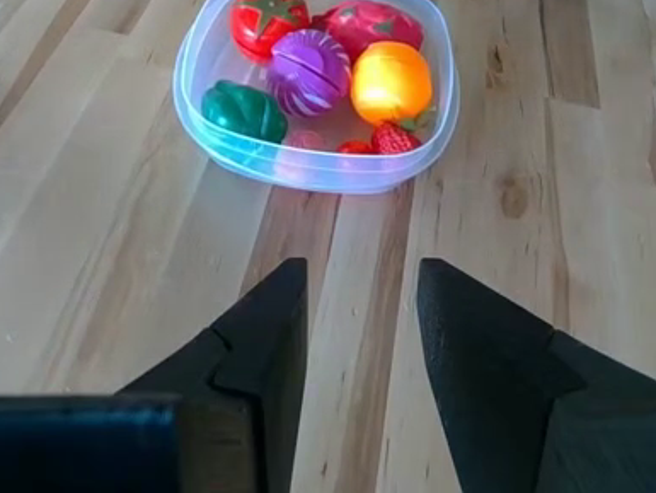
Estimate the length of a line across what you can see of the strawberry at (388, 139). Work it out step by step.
Actual span ≈ 2.6 cm
Edges: (372, 139), (416, 139)
Span in the image = 416 - 372 = 44 px
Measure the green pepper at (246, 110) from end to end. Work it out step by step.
Actual span ≈ 5.1 cm
Edges: (203, 96), (287, 124)
Span in the image = √((287 - 203)² + (124 - 96)²) = 89 px
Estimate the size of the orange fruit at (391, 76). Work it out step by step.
Actual span ≈ 4.8 cm
Edges: (391, 41), (391, 120)
Span in the image = 120 - 41 = 79 px
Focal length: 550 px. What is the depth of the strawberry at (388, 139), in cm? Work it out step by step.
Distance = focal length · actual span / span in the image = 550 · 2.6 / 44 = 32.5 cm
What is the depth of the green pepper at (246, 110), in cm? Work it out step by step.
Distance = focal length · actual span / span in the image = 550 · 5.1 / 89 = 31.5 cm
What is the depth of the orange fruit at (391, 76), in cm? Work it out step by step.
Distance = focal length · actual span / span in the image = 550 · 4.8 / 79 = 33.4 cm
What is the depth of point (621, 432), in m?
0.047
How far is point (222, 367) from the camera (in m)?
0.063
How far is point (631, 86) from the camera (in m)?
0.417
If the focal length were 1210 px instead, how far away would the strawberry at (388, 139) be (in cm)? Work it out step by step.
Distance = focal length · actual span / span in the image = 1210 · 2.6 / 44 = 71.5 cm
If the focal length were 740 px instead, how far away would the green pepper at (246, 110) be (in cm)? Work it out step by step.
Distance = focal length · actual span / span in the image = 740 · 5.1 / 89 = 42.4 cm
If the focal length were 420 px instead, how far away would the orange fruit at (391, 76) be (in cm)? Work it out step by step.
Distance = focal length · actual span / span in the image = 420 · 4.8 / 79 = 25.5 cm
